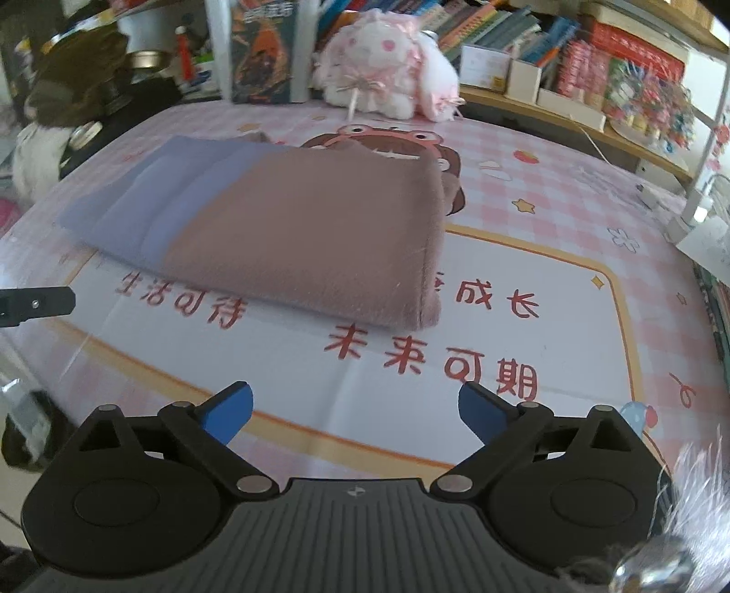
Judging by eye, the plush toy @ (x=383, y=69) is 40 cm from the camera.
From the lens, the point at (x=86, y=293) is about 25 cm away.
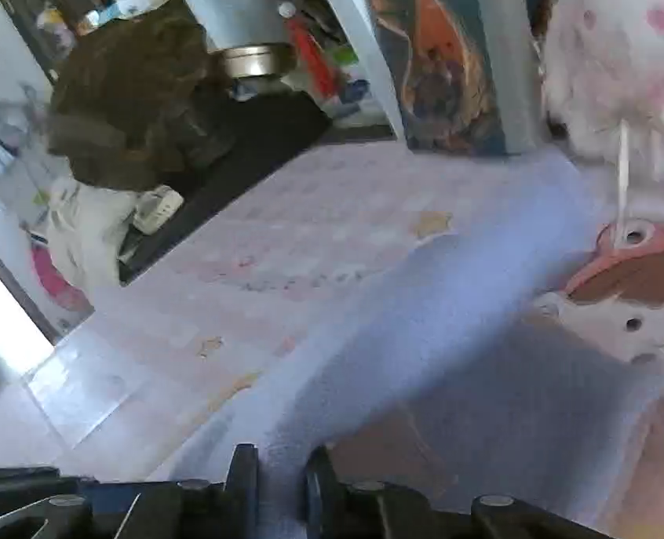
Judging by eye, the point at (x=337, y=524) is 9 cm from the camera.
From the lens, the point at (x=627, y=492) is about 17 cm away.
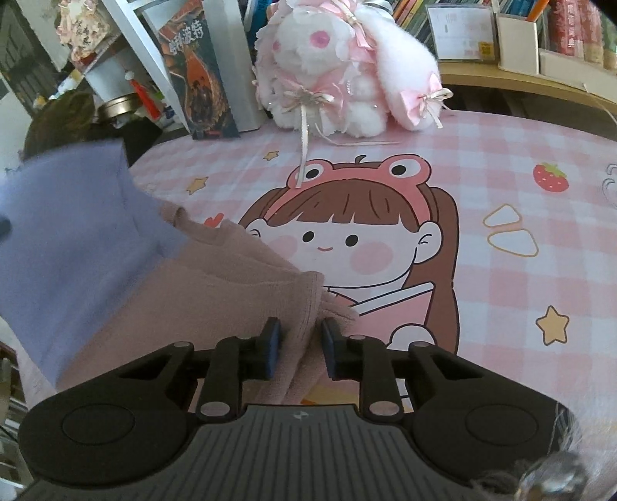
Judging by eye, the point at (x=340, y=105) is 26 cm from the camera.
From the lens, the point at (x=506, y=312) is about 14 cm away.
